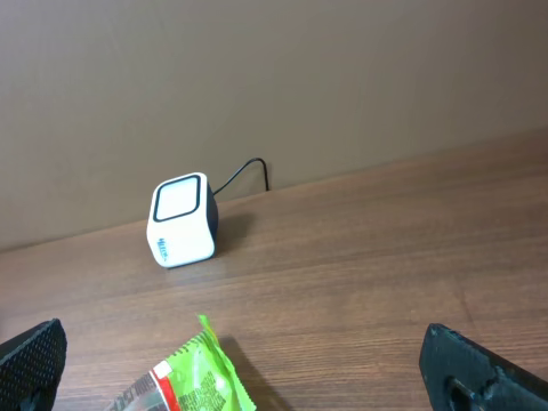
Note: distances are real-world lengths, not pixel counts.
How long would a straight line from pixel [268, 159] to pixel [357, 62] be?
0.197 meters
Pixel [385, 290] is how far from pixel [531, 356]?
0.118 meters
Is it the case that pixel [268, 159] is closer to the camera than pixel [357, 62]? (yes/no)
no
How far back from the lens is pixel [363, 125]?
0.574 meters
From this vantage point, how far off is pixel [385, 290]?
0.358 meters
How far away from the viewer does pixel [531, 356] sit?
0.266 meters
